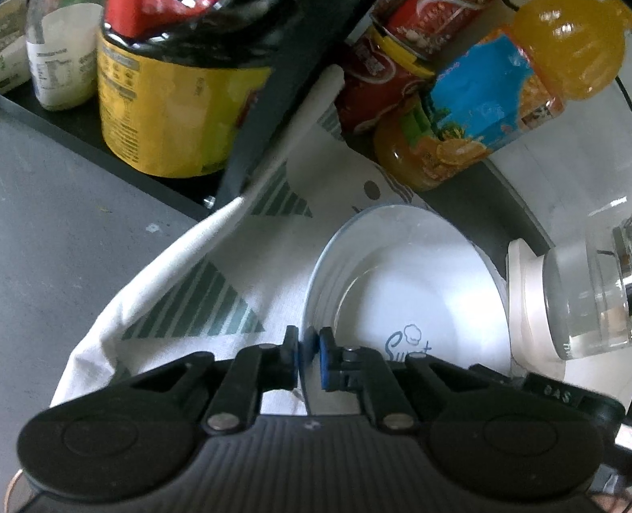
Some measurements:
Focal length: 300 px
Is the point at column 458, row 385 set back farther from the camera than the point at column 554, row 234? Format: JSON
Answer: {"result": false}
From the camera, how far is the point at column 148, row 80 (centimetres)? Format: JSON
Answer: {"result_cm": 8.2}
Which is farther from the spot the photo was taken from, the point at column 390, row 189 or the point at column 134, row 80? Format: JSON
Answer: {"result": "point at column 390, row 189"}
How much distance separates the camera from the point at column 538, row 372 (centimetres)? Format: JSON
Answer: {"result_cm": 28.2}
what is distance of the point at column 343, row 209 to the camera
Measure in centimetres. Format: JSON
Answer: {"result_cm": 21.3}
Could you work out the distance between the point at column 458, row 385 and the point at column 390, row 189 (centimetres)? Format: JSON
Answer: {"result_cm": 19.0}
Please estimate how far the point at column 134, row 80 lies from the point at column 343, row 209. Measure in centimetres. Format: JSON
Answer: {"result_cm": 16.0}
